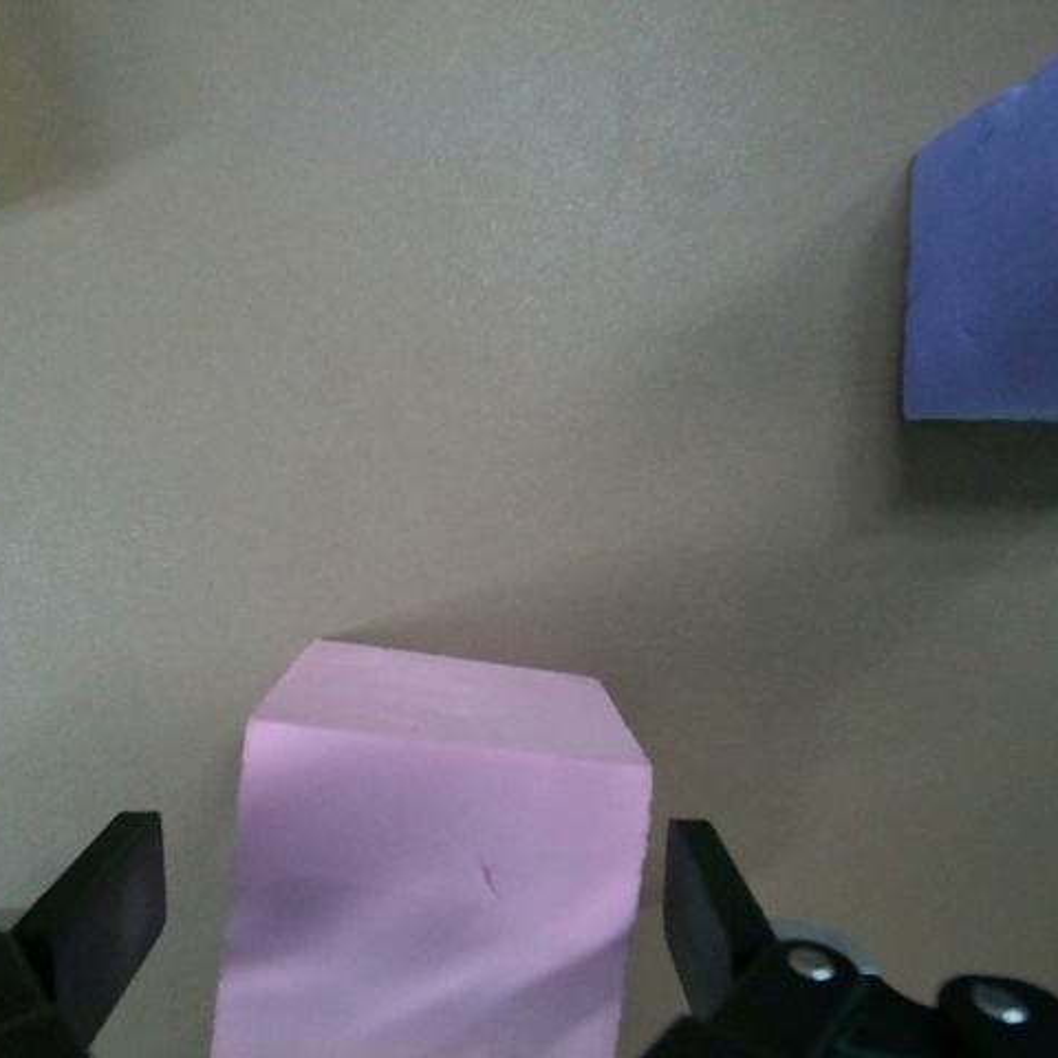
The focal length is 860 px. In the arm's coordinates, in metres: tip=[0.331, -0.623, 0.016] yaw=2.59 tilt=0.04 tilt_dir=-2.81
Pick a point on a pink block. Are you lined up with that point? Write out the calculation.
Pink block: at (435, 873)
Going straight down, the gripper lands at: (416, 861)
Gap right in the picture ~ 0.004 m
Gap up in the picture ~ 0.016 m
Picture right, in the arm's axes = (cos(yaw), sin(yaw)) = (cos(2.59), sin(2.59)) = (-0.852, 0.524)
Picture up, in the arm's axes = (-sin(yaw), cos(yaw)) = (-0.524, -0.852)
Move = gap right * picture right + gap up * picture up = 0.004 * (-0.852, 0.524) + 0.016 * (-0.524, -0.852) = (-0.012, -0.012) m
Target = tip + move = (0.331, -0.623) + (-0.012, -0.012) = (0.319, -0.635) m
Distance to move = sqrt((-0.012)**2 + (-0.012)**2) = 0.017 m
Lined up (within 0.02 m)? 0.017 < 0.02, so yes
